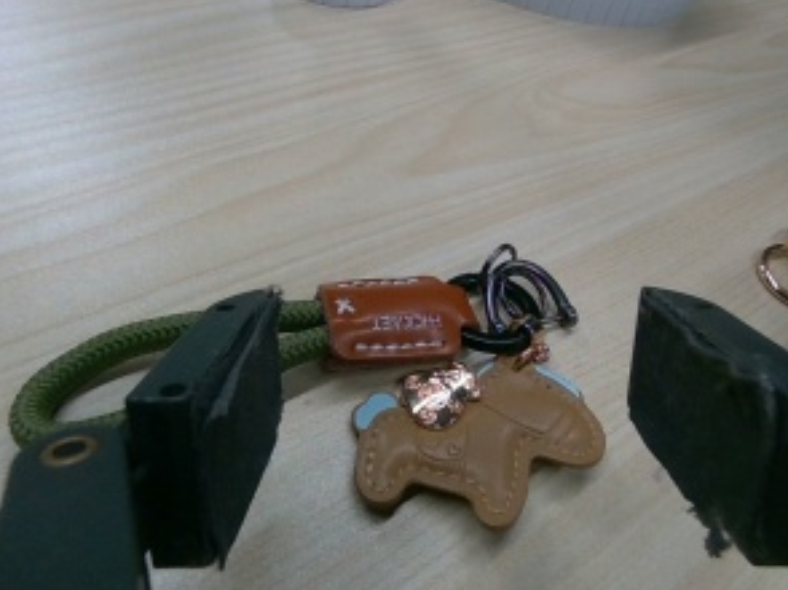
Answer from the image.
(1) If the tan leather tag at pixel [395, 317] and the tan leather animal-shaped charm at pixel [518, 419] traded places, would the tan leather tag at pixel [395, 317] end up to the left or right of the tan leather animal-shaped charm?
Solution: right
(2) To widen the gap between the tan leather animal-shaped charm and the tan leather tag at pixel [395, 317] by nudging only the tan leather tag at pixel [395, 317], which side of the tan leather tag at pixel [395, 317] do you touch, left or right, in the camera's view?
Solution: right
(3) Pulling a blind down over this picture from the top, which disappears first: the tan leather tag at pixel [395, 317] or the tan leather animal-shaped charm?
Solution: the tan leather tag
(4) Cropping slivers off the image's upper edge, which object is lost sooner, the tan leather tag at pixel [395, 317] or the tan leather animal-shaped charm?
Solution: the tan leather tag
